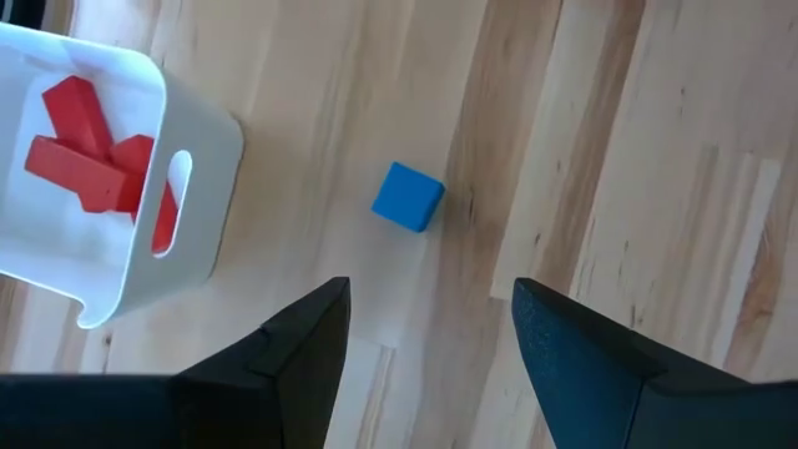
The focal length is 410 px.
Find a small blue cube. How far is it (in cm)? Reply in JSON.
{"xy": [412, 192], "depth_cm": 22.2}
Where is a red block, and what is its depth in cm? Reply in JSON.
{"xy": [70, 99], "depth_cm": 27.4}
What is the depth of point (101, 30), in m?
0.291
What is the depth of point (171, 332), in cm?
28.0
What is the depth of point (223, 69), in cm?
27.5
